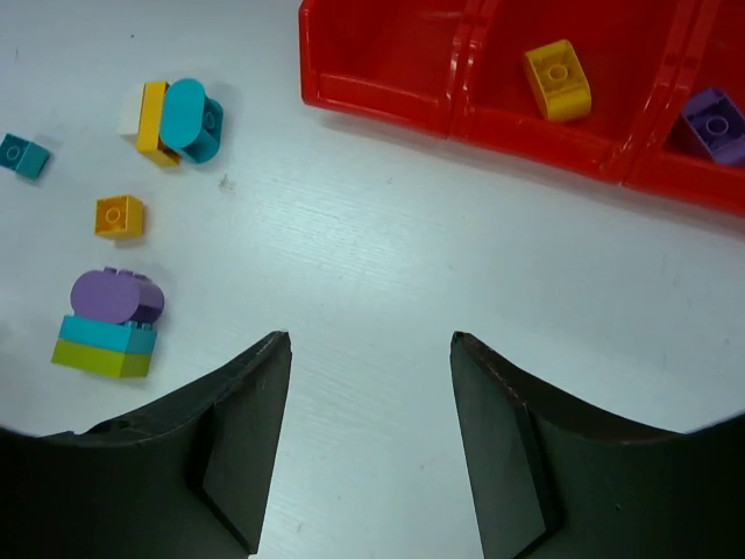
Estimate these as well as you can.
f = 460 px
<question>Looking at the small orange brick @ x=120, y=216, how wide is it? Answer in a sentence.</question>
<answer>Measured across, the small orange brick @ x=120, y=216 comes to 3.8 cm.</answer>
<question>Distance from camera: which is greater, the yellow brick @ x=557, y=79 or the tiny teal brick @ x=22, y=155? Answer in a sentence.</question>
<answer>Between the yellow brick @ x=557, y=79 and the tiny teal brick @ x=22, y=155, the more distant from the lens is the tiny teal brick.</answer>
